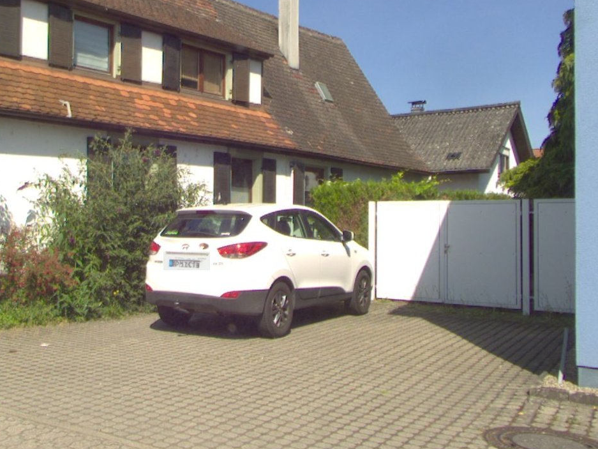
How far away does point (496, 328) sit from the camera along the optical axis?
31.4 ft

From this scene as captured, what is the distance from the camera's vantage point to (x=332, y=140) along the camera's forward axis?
1735cm

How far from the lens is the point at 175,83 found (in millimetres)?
13229

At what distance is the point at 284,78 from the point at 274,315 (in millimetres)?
10961

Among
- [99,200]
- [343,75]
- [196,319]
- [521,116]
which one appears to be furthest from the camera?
[521,116]

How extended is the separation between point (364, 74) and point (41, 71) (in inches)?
540

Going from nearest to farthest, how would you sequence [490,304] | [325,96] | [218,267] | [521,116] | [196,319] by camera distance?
1. [218,267]
2. [196,319]
3. [490,304]
4. [325,96]
5. [521,116]

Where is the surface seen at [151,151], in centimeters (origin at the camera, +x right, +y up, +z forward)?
(-236, 114, 986)

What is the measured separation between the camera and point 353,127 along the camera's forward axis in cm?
1892

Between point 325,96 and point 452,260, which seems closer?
point 452,260

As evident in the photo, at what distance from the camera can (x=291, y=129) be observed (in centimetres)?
1598

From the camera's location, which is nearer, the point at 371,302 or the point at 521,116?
the point at 371,302

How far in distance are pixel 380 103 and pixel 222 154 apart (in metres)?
9.67

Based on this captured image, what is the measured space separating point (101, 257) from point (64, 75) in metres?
3.61

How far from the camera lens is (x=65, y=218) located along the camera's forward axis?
9115 mm

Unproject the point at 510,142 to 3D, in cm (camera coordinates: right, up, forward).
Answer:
(863, 333, 2817)

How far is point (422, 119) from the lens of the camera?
2865 cm

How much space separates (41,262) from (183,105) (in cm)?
558

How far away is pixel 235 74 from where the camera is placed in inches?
583

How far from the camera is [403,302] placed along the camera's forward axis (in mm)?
12359

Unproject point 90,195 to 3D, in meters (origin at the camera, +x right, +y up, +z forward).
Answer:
(-3.53, 0.47, 10.26)

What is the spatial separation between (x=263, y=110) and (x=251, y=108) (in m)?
0.48

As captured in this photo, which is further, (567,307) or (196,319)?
(567,307)
